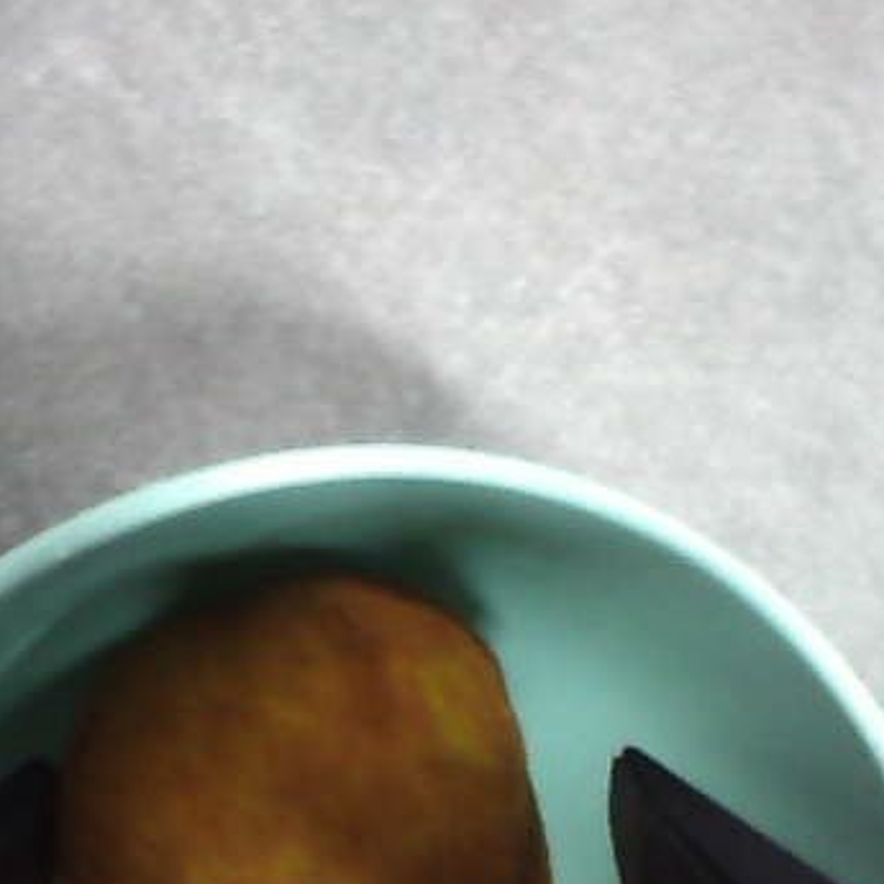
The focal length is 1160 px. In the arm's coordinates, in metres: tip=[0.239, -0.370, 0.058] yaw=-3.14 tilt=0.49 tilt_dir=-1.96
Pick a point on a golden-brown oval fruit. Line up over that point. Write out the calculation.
Golden-brown oval fruit: at (306, 854)
Spot straight below the gripper: (348, 788)
Offset right in the picture: about -0.007 m
Offset up in the picture: about -0.004 m
Picture right, in the arm's axes = (cos(yaw), sin(yaw)) = (cos(-3.14), sin(-3.14)) = (-1.000, -0.002)
Picture up, in the arm's axes = (-sin(yaw), cos(yaw)) = (0.002, -1.000)
Move = offset right * picture right + offset up * picture up = -0.007 * (-1.000, -0.002) + (-0.004) * (0.002, -1.000) = (0.007, 0.004) m
Target = tip + move = (0.239, -0.370) + (0.007, 0.004) = (0.246, -0.366) m
Length of the move = sqrt(0.007^2 + 0.004^2) = 0.008 m
Lined up already (within 0.02 m)? 0.008 < 0.02, so yes
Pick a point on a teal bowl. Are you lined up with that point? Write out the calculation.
Teal bowl: at (631, 634)
Spot straight below the gripper: (348, 788)
Offset right in the picture: about 0.032 m
Offset up in the picture: about 0.016 m
Picture right, in the arm's axes = (cos(yaw), sin(yaw)) = (cos(-3.14), sin(-3.14)) = (-1.000, -0.002)
Picture up, in the arm's axes = (-sin(yaw), cos(yaw)) = (0.002, -1.000)
Move = offset right * picture right + offset up * picture up = 0.032 * (-1.000, -0.002) + 0.016 * (0.002, -1.000) = (-0.032, -0.016) m
Target = tip + move = (0.239, -0.370) + (-0.032, -0.016) = (0.207, -0.386) m
Length of the move = sqrt((-0.032)^2 + (-0.016)^2) = 0.036 m
Lined up (within 0.02 m)? 0.036 >= 0.02, so no
